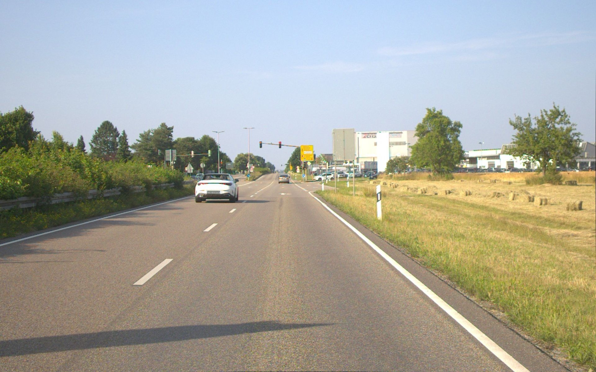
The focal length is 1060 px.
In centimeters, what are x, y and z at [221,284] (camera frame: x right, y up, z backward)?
(-98, -133, -1391)

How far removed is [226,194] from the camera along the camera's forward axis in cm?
4831

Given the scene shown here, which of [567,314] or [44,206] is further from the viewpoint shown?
[44,206]

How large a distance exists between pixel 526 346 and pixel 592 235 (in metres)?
19.5

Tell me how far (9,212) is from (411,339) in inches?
674

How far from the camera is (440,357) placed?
8.61m

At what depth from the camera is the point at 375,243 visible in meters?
21.6

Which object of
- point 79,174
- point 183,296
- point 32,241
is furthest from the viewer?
point 79,174

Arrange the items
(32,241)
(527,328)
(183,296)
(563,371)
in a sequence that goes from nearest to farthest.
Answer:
(563,371) < (527,328) < (183,296) < (32,241)

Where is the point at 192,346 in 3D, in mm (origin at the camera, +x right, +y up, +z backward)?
(-890, -1411, -9178)

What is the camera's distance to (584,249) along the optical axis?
24.3 m

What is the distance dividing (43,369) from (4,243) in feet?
44.6

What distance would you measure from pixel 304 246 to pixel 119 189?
22.1 meters

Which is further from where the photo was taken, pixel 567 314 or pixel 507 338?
pixel 567 314

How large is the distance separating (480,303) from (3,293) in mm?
5642

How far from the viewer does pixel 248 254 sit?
1870 centimetres

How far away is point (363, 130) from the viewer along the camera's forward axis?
6802 centimetres

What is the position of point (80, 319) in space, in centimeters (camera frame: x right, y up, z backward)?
(-213, -135, -1054)

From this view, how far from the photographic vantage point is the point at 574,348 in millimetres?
9266

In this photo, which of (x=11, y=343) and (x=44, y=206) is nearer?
(x=11, y=343)

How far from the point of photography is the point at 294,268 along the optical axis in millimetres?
16076

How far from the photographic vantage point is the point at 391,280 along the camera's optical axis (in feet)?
47.9

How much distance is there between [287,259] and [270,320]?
7140 millimetres
